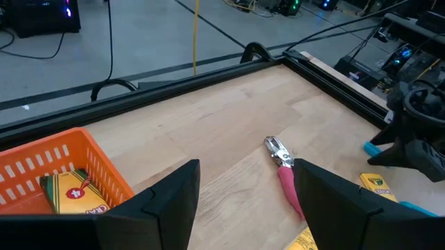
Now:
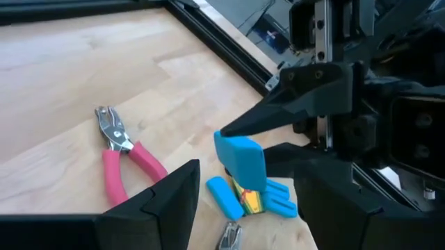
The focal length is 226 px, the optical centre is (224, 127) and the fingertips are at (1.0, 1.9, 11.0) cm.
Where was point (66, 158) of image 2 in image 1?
[256, 172]
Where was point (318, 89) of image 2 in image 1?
out of view
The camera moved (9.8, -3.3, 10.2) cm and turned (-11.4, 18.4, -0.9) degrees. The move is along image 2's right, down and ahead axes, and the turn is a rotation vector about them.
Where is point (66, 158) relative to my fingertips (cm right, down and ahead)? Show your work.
Match in image 1: (256, 172)
Lens distortion: small
Without the rotation = (256, 172) rotated by (11.4, -18.4, 0.9) degrees = (182, 126)
Parallax in x = 182 - 66 = 116 px
Pixels from centre = 182 - 224 = -42 px
Depth = (focal length × move right - pixels from centre × move ahead) / parallax = (226 × 9.8 - (-42) × 10.2) / 116 = (2214.8 - (-428.4)) / 116 = 2643.2 / 116 = 22.8 cm
Right of the camera ≈ -16.2 cm
Down from the camera ≈ 3.2 cm
Offset = (right, down, depth) - fingertips = (-16.2, 3.2, 22.8) - (1.0, 1.9, 11.0) = (-17.2, 1.3, 11.8) cm
Between the fingers? no
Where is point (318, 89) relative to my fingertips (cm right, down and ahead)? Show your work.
Match in image 1: out of view, so can't triangulate
Depth ≈ 13.6 cm
Right of the camera = (x - centre x) × depth / focal length = (318 - 224) × 13.6 / 226 = 5.7 cm
Down from the camera = (y - centre y) × depth / focal length = (89 - 127) × 13.6 / 226 = -2.3 cm
Offset = (right, down, depth) - fingertips = (5.7, -2.3, 13.6) - (1.0, 1.9, 11.0) = (4.7, -4.2, 2.6) cm
Between the fingers? no
